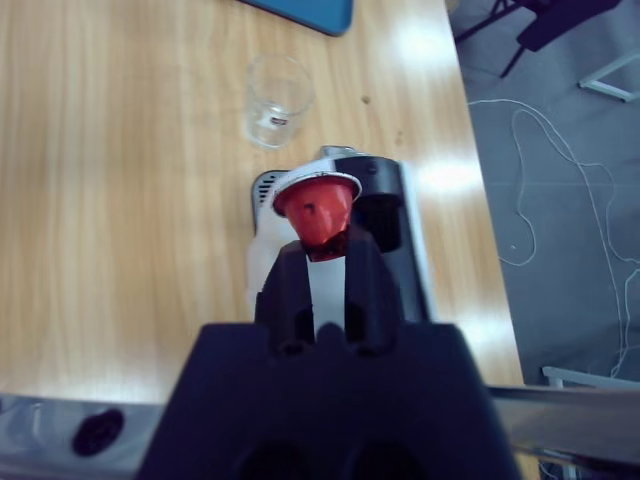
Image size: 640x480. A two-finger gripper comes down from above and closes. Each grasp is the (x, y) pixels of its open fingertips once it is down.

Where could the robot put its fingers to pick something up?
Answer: [[276, 74], [316, 119]]

